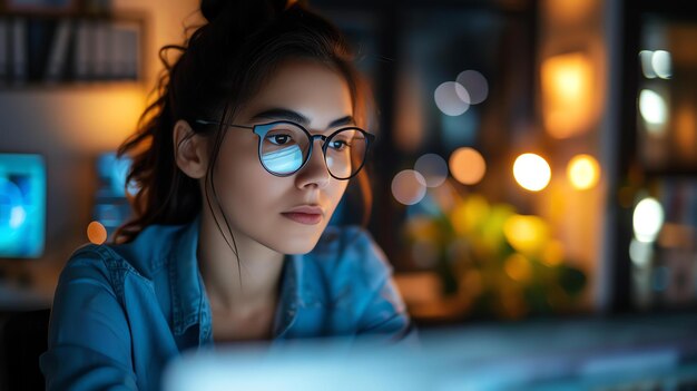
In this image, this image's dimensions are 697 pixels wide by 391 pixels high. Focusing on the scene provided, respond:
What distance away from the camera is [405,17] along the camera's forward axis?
4176 mm

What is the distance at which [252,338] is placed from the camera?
3.50 ft

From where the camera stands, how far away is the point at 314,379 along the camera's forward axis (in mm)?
320

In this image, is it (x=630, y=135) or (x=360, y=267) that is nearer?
(x=360, y=267)

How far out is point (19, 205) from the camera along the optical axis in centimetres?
329

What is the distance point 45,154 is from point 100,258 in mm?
3003

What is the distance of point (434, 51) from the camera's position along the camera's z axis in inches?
168

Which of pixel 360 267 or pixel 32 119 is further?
pixel 32 119

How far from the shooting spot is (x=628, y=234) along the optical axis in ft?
12.6

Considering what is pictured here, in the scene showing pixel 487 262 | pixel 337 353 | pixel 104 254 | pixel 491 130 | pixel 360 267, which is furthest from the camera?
pixel 491 130

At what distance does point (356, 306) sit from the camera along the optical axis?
1.15 metres

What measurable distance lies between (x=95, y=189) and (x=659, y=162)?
10.6ft

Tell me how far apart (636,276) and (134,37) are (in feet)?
10.5

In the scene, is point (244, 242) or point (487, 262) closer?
point (244, 242)

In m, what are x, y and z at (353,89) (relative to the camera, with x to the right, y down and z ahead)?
(0.01, -0.17, 1.08)

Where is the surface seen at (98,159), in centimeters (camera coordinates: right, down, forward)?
(-136, -19, 363)

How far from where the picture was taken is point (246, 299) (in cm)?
109

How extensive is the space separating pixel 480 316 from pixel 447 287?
23cm

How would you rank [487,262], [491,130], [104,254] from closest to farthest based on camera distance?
[104,254]
[487,262]
[491,130]

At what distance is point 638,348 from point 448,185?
12.4 feet

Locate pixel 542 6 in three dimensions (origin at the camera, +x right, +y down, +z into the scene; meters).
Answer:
(1.25, -1.22, 4.27)

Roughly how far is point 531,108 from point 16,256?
3.10 m

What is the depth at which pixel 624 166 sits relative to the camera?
12.5 ft
